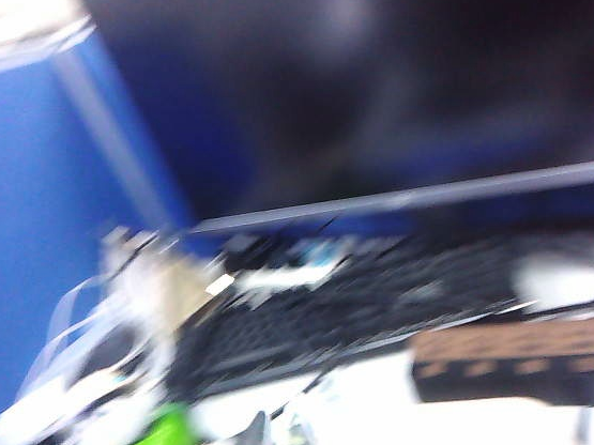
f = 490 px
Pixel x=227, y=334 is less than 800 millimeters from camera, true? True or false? True
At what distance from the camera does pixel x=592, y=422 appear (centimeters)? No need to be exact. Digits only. 36
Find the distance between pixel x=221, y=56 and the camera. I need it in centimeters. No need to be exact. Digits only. 52
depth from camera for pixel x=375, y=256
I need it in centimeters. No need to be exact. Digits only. 64
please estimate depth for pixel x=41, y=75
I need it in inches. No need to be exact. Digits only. 31
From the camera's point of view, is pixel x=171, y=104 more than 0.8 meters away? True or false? False
